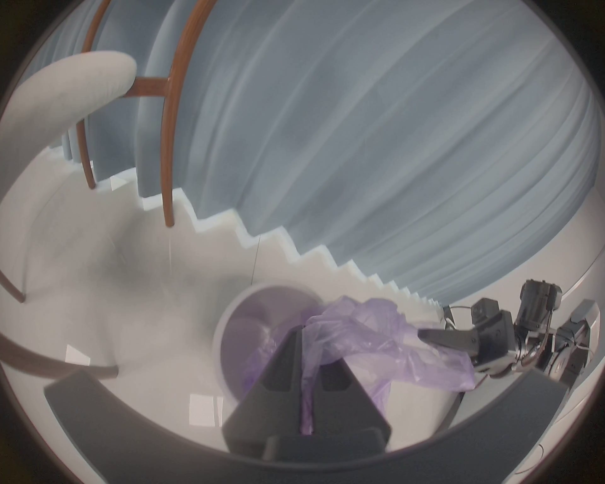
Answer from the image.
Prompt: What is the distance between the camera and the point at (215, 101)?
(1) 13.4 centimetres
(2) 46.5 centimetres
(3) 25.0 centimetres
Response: (3) 25.0 centimetres

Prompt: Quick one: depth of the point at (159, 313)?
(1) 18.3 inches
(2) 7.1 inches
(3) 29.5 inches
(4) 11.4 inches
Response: (4) 11.4 inches

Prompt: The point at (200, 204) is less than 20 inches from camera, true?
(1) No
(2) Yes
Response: (2) Yes

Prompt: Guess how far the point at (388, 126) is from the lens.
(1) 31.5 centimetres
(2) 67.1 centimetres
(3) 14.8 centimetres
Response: (1) 31.5 centimetres

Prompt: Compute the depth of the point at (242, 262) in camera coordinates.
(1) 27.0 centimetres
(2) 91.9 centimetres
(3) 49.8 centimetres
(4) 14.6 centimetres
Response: (3) 49.8 centimetres

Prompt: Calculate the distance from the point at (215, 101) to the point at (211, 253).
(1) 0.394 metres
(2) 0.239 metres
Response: (1) 0.394 metres

